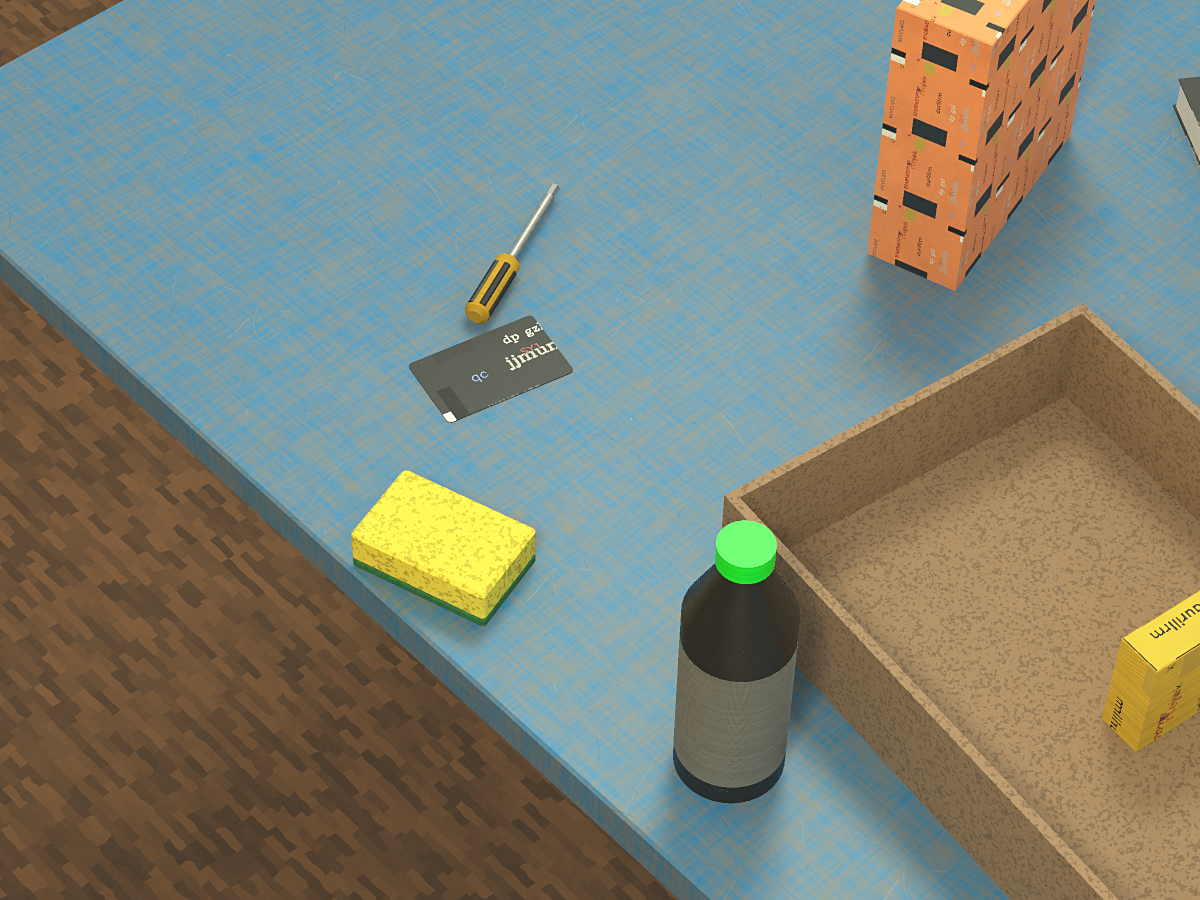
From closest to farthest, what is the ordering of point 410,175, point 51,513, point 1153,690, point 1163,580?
point 1153,690 → point 1163,580 → point 410,175 → point 51,513

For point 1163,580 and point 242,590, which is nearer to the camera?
point 1163,580

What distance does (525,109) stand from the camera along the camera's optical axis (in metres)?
1.918

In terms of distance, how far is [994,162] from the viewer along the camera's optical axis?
5.809 ft

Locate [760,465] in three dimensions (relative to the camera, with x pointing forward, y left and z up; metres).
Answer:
(1.720, -0.094, -0.009)

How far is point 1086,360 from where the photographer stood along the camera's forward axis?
171.8 cm

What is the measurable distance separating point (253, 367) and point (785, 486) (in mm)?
348

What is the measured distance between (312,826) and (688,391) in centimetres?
87.5

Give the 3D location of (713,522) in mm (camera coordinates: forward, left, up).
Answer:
(1691, -66, -42)

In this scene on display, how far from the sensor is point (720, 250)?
1.836m

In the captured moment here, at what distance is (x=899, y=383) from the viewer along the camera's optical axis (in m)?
1.764

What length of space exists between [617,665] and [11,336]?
1.395 metres

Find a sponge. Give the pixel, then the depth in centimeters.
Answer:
(443, 547), 163.9 centimeters

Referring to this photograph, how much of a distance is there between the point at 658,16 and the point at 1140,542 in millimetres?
532

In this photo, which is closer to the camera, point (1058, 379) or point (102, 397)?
point (1058, 379)

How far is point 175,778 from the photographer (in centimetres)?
252.9

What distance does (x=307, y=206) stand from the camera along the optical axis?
1.856m

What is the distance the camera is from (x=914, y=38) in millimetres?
1692

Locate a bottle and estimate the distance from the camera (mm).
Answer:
(736, 670), 1475 mm
